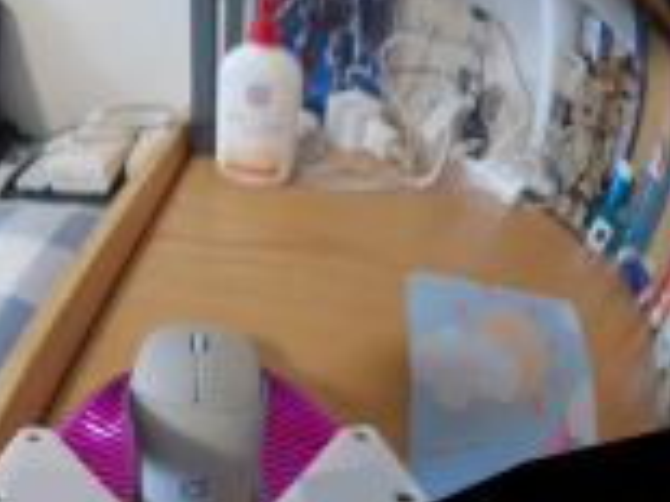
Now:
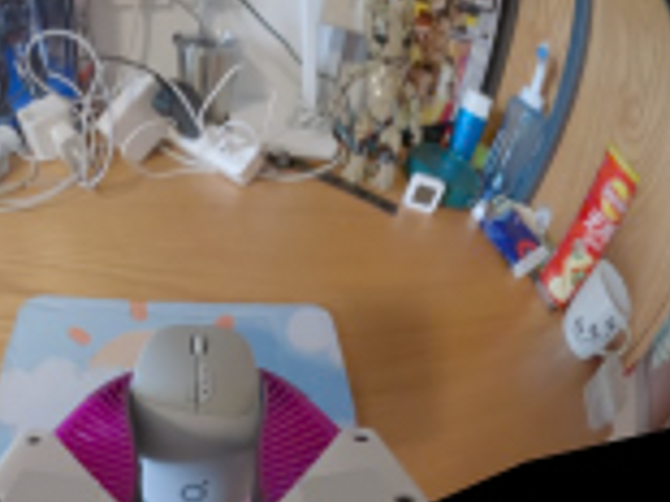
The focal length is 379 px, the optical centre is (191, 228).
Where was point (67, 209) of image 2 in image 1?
[400, 199]
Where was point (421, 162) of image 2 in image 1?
[596, 210]
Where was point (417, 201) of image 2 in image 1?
[595, 239]
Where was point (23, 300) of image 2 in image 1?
[402, 274]
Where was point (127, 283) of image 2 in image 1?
[473, 269]
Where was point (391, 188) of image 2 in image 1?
[582, 226]
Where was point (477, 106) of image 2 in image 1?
[624, 171]
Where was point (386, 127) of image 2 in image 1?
[583, 179]
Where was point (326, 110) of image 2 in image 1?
[544, 156]
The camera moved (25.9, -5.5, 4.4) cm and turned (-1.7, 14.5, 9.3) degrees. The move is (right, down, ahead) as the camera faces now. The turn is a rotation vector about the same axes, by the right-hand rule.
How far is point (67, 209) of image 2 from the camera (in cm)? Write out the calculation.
Same point in image 1: (400, 199)
Lens distortion: too large to triangulate
Depth by eye: about 39.0 cm
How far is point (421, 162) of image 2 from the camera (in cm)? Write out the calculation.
Same point in image 1: (596, 210)
Lens distortion: too large to triangulate
Depth by eye: about 42.8 cm
